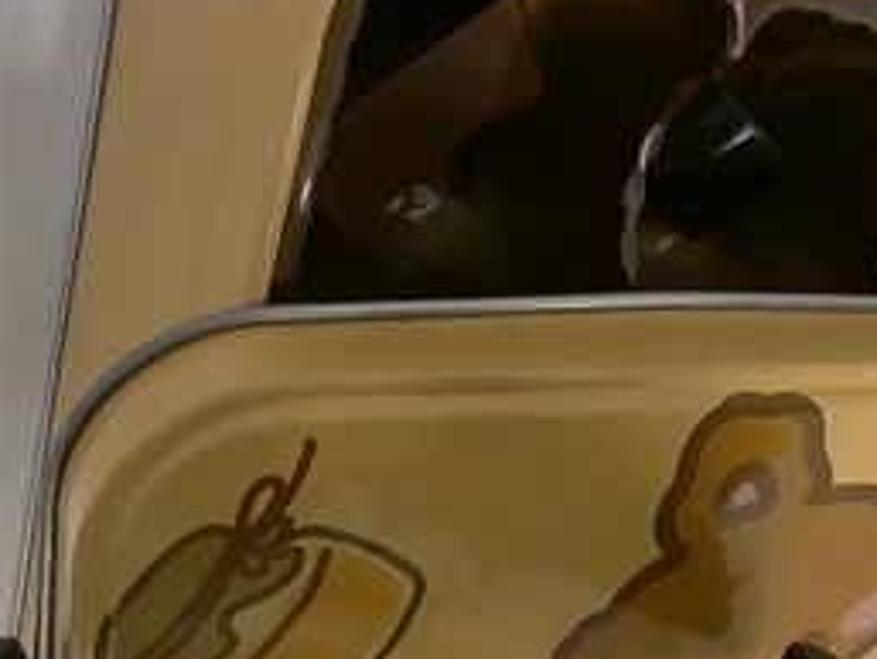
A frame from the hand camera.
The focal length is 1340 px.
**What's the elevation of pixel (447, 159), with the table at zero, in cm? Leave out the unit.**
3.6

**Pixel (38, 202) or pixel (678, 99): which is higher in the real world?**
pixel (678, 99)

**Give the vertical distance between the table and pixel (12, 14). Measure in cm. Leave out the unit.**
0.0

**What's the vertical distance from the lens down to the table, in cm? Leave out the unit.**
16.8

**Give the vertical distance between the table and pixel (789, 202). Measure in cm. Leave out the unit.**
3.8

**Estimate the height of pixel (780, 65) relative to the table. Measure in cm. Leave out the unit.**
4.4

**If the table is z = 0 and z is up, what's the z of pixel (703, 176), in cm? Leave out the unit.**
3.8

